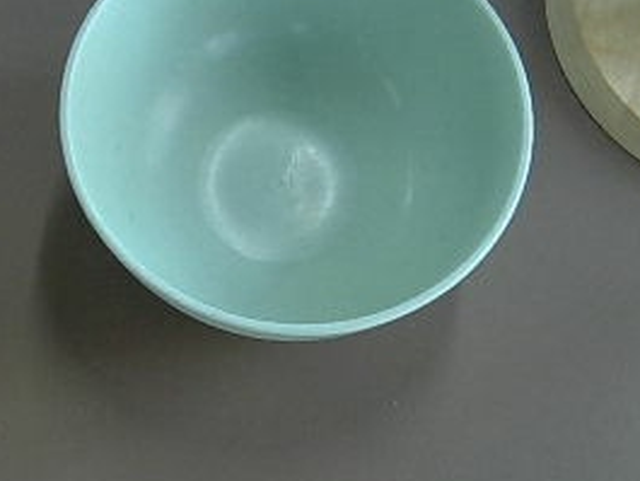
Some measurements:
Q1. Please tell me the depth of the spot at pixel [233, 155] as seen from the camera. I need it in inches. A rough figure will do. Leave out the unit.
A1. 14

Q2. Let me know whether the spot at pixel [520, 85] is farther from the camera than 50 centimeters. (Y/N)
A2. N

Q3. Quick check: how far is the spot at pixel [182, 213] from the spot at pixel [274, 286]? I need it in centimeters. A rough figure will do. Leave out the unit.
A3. 4

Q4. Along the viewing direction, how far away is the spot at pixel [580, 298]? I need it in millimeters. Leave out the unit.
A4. 376

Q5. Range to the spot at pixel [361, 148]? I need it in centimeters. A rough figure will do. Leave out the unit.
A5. 37

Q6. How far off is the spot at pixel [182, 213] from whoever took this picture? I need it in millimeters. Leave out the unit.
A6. 353

